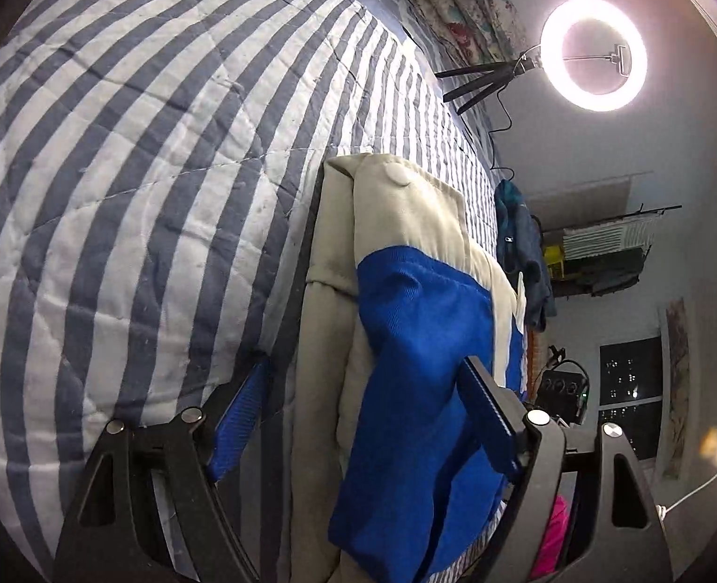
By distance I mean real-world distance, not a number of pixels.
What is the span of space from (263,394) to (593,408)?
3877 mm

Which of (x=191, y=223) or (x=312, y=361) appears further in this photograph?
(x=312, y=361)

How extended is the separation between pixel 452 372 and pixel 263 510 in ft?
0.34

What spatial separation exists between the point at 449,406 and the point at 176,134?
6.18 inches

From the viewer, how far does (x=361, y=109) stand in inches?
7.62

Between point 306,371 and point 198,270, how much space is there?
0.192 feet

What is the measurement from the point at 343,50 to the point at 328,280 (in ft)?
0.69

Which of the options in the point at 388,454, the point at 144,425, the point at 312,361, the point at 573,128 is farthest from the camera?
the point at 573,128

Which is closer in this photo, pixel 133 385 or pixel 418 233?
pixel 133 385

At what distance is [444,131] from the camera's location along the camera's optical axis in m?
0.36

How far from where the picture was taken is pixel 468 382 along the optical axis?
0.340ft

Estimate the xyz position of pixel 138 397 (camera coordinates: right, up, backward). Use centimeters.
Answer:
(-7.0, -3.5, -6.8)

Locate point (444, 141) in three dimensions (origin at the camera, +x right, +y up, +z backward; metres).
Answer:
(0.118, 0.205, -0.348)

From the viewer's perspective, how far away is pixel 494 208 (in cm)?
53.7

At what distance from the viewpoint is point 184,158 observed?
8.8 centimetres

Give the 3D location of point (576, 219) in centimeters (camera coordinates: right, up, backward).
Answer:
(207.7, 66.9, -211.8)

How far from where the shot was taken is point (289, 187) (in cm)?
13.1

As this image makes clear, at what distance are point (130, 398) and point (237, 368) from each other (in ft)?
0.14

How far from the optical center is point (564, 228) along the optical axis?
5.836ft

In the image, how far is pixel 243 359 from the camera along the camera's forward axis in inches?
4.05

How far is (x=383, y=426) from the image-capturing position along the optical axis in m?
0.09

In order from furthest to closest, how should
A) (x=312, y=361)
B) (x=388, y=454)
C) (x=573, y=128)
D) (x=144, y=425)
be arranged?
(x=573, y=128) > (x=312, y=361) > (x=388, y=454) > (x=144, y=425)

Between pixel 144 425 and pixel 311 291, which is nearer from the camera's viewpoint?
pixel 144 425
